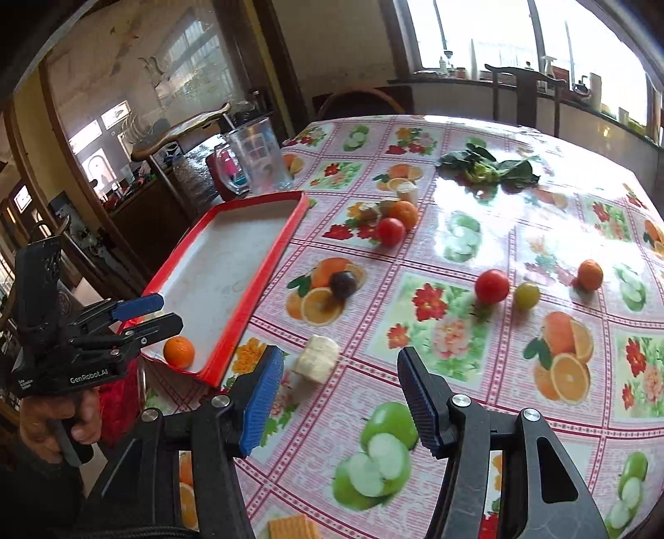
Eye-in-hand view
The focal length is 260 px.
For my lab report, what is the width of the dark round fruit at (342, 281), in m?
0.026 m
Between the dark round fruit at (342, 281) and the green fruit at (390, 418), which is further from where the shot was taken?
The dark round fruit
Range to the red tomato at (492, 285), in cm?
19.2 cm
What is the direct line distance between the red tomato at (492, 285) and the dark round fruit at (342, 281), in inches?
5.4 in
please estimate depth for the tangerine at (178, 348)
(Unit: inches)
8.5 in
